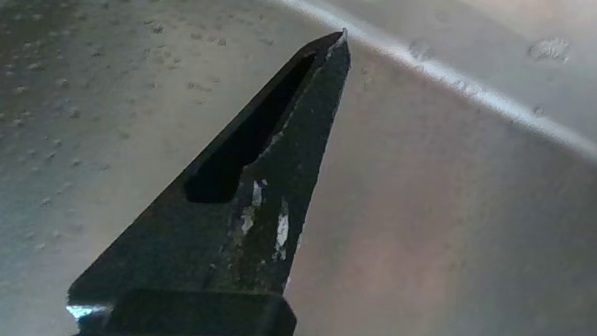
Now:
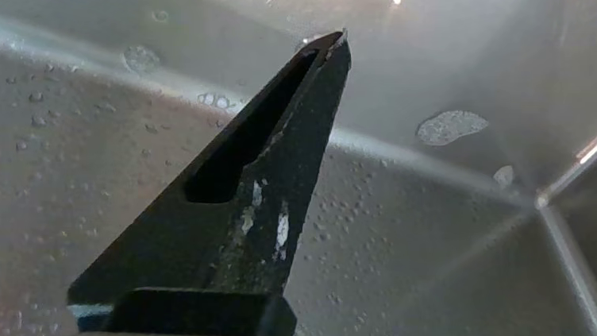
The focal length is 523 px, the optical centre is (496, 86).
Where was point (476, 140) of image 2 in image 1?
out of view
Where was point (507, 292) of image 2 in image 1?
out of view
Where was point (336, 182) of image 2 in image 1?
[544, 166]
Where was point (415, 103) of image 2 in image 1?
out of view
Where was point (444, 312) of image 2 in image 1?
out of view
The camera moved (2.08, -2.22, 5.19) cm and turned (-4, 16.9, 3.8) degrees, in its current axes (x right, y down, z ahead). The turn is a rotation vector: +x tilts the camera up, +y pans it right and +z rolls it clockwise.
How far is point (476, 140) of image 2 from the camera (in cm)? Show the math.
In image 1: out of view, so can't triangulate
Depth by eye ≈ 34.9 cm
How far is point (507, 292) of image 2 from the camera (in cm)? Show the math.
In image 1: out of view, so can't triangulate
Depth by eye ≈ 32.1 cm
